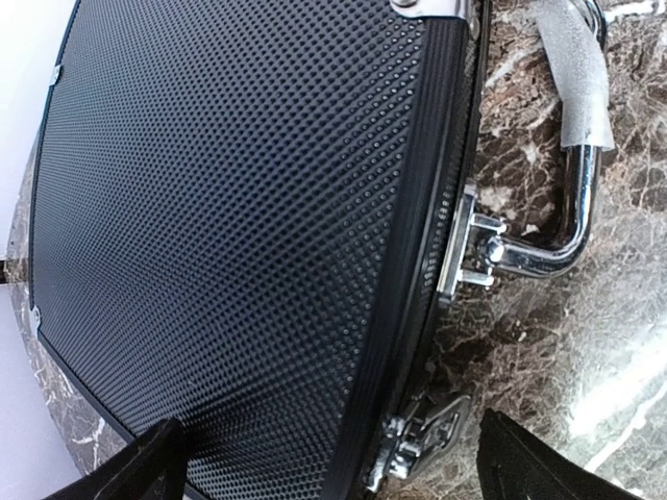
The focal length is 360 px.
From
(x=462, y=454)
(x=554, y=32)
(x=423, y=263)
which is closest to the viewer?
(x=423, y=263)

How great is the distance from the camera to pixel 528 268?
8.7 cm

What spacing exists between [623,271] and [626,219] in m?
0.017

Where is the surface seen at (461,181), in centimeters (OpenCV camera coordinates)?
(3.2, -1.6, 7.9)

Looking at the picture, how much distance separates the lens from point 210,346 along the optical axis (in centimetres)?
8.5

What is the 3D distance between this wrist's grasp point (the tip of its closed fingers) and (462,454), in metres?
0.060

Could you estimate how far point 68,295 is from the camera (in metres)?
0.127

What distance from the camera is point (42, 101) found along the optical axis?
0.293 meters

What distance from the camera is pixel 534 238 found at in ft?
0.337

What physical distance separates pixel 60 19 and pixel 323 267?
1.314ft

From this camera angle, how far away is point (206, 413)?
8.7 centimetres

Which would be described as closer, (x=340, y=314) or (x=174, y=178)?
(x=340, y=314)

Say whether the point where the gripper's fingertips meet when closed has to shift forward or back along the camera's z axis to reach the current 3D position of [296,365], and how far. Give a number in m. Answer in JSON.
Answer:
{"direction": "back", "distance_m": 0.020}

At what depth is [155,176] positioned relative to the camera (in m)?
0.093

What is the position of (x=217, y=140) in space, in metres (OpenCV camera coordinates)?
(-0.026, -0.027, 0.080)

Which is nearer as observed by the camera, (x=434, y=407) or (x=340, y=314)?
(x=340, y=314)

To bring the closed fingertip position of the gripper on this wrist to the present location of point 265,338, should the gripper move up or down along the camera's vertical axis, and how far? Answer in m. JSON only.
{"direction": "up", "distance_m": 0.035}

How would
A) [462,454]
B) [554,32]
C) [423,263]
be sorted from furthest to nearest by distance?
[462,454], [554,32], [423,263]

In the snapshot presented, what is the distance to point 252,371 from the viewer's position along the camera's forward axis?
3.08 inches

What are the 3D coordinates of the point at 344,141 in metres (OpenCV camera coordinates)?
(0.004, -0.021, 0.065)

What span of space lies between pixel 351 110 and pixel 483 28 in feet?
0.163

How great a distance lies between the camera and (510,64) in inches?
3.98

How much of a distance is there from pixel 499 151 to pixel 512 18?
0.173 ft

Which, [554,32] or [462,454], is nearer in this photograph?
[554,32]

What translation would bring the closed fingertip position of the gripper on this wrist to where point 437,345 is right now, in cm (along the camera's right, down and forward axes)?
(3.7, -2.1, 2.7)

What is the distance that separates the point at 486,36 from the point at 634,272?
0.287ft
